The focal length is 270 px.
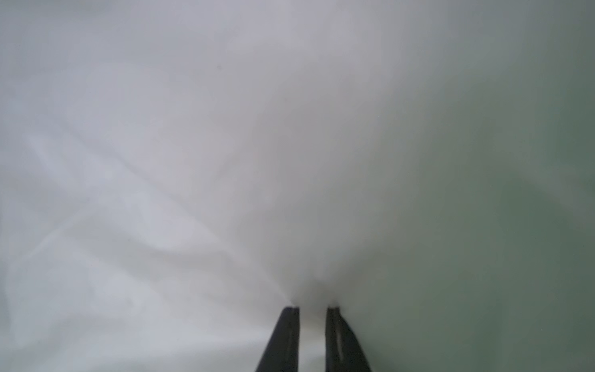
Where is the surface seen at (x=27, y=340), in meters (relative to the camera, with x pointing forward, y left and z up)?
(0.134, 0.123, -0.066)

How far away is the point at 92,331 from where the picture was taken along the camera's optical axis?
130mm

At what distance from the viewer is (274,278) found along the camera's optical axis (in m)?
0.114

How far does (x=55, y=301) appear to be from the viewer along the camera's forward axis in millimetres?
131

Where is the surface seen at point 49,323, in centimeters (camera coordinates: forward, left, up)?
(13.3, 11.4, -5.9)

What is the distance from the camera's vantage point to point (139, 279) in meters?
0.121

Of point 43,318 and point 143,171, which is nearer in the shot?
point 143,171

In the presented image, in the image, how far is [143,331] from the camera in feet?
0.410

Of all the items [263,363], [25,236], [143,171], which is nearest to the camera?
[263,363]

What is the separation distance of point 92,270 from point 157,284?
0.030 metres

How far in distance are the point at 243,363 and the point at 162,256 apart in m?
0.056

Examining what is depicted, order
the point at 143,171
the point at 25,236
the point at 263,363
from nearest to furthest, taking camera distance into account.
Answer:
the point at 263,363, the point at 143,171, the point at 25,236

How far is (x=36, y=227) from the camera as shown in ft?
0.415

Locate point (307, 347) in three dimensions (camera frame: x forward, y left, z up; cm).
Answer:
(11.2, -0.4, -6.1)

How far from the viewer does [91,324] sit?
0.129 metres

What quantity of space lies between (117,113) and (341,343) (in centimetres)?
10.9

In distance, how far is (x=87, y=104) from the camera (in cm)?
10.8

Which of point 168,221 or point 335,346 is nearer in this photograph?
point 335,346

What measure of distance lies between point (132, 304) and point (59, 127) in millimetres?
74

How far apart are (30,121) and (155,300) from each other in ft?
0.276

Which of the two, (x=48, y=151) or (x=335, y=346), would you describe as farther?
(x=48, y=151)

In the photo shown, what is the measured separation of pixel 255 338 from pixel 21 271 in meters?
0.111

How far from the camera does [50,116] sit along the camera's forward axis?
11.1 centimetres
